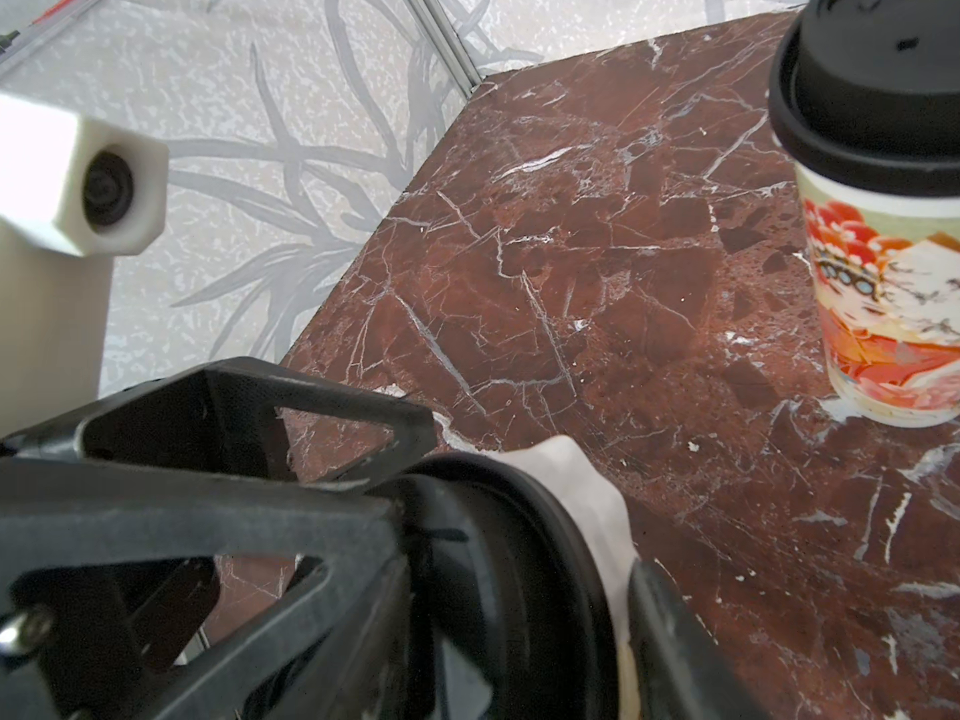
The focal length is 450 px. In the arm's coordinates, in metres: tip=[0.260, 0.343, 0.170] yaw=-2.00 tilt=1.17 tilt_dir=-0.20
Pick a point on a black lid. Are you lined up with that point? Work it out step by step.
Black lid: at (515, 544)
Going straight down, the gripper lands at: (518, 579)
Gap right in the picture ~ 0.001 m
Gap up in the picture ~ 0.005 m
Picture right, in the arm's axes = (cos(yaw), sin(yaw)) = (cos(-2.00), sin(-2.00)) = (-0.416, -0.909)
Picture up, in the arm's axes = (-sin(yaw), cos(yaw)) = (0.909, -0.416)
Move = gap right * picture right + gap up * picture up = 0.001 * (-0.416, -0.909) + 0.005 * (0.909, -0.416) = (0.004, -0.003) m
New position = tip + move = (0.260, 0.343) + (0.004, -0.003) = (0.264, 0.340) m
Distance to move = sqrt(0.004**2 + (-0.003)**2) = 0.005 m
Lined up (within 0.02 m)? 0.005 < 0.02, so yes
